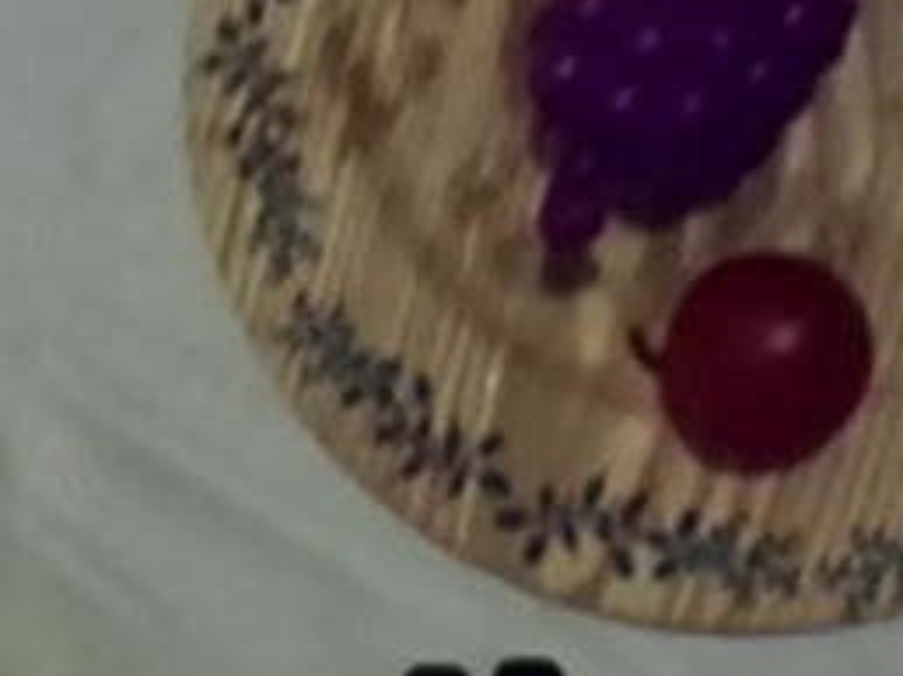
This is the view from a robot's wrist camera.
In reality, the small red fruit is 2.2 inches wide.
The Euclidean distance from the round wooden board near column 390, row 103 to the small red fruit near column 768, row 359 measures 5.7 inches.
